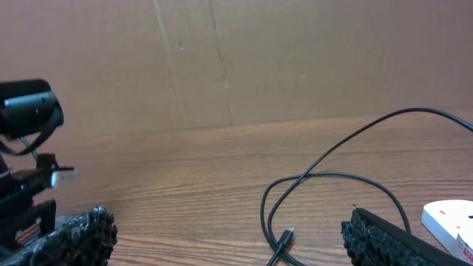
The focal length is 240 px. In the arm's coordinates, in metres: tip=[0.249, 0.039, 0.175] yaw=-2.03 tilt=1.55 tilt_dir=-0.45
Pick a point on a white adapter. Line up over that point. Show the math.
White adapter: pixel (447, 214)
Where the gripper would land: below the picture
Error right in the picture ≈ 0.212 m
Error up in the picture ≈ 0.131 m
Picture right, in the arm's axes = (cos(yaw), sin(yaw)) = (cos(-2.03), sin(-2.03)) = (-0.443, -0.896)
Picture up, in the arm's axes = (-sin(yaw), cos(yaw)) = (0.896, -0.443)
Move = error right × picture right + error up × picture up = 0.212 × (-0.443, -0.896) + 0.131 × (0.896, -0.443) = (0.023, -0.248) m
New position = tip + move = (0.249, 0.039) + (0.023, -0.248) = (0.272, -0.209) m
Length of the move = √(0.023² + (-0.248)²) = 0.249 m
Already lined up (within 0.02 m)? 0.249 ≥ 0.02, so no
